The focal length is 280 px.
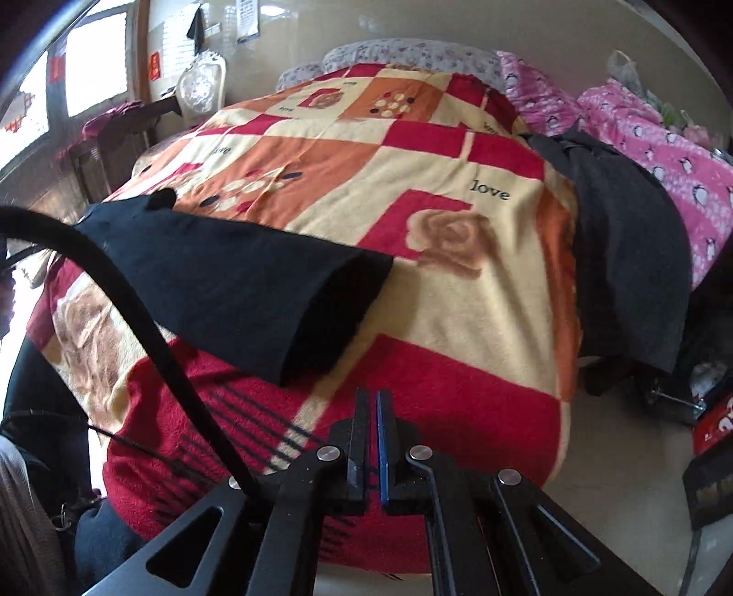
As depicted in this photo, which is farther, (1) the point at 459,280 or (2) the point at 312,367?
(1) the point at 459,280

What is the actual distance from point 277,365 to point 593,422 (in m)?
1.005

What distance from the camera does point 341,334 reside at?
161mm

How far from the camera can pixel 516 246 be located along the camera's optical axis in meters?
0.232

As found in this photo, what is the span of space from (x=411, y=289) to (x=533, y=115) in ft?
3.327

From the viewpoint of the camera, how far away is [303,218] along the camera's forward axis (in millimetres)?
255

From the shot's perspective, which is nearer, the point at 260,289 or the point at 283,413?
the point at 283,413

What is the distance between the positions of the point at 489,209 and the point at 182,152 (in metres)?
0.656

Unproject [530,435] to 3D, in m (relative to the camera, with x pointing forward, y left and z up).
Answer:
(0.120, -0.083, -0.056)

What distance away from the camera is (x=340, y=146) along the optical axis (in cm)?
38.1

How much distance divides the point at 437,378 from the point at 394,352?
2.8cm

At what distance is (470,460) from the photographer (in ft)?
0.382

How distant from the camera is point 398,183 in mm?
322

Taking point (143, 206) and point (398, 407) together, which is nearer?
point (398, 407)

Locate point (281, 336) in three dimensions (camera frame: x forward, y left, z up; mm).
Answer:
(145, 46, -6)

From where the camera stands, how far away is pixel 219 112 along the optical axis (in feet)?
2.244

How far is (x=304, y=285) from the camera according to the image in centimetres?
16.3

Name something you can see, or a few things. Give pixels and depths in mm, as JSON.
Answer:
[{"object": "blanket", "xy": [458, 284], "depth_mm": 192}]
